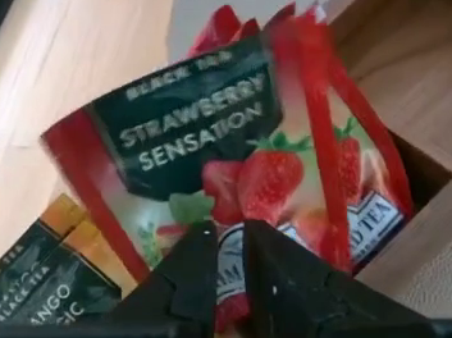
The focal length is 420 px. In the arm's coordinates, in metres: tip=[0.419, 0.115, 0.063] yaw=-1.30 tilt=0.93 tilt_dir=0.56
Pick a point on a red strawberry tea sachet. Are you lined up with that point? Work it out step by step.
Red strawberry tea sachet: at (220, 154)
Spot straight below the gripper: (225, 229)
Gap right in the picture ≈ 0.004 m
Gap up in the picture ≈ 0.014 m
Picture right, in the arm's axes = (cos(yaw), sin(yaw)) = (cos(-1.30), sin(-1.30)) = (0.267, -0.964)
Picture up, in the arm's axes = (-sin(yaw), cos(yaw)) = (0.964, 0.267)
Move = gap right × picture right + gap up × picture up = 0.004 × (0.267, -0.964) + 0.014 × (0.964, 0.267) = (0.015, 0.000) m
Goal = tip + move = (0.419, 0.115) + (0.015, 0.000) = (0.434, 0.115) m
Distance to move = √(0.015² + 0.000²) = 0.015 m
Lined up (within 0.02 m)? 0.015 < 0.02, so yes
